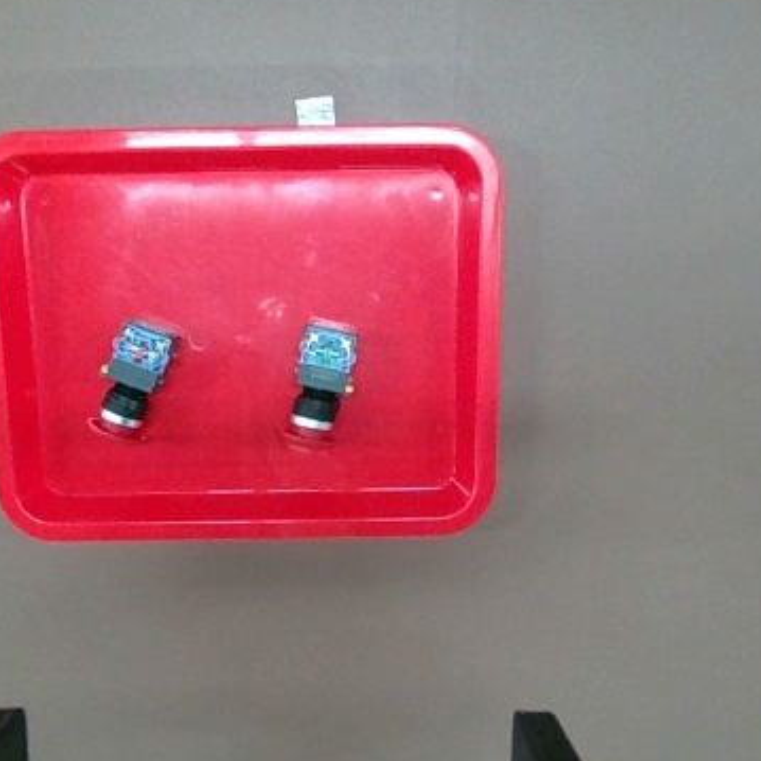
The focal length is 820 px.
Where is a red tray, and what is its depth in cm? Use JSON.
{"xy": [225, 234], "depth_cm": 53.7}
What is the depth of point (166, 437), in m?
0.563
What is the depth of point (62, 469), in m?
0.567
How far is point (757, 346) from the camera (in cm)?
55.6
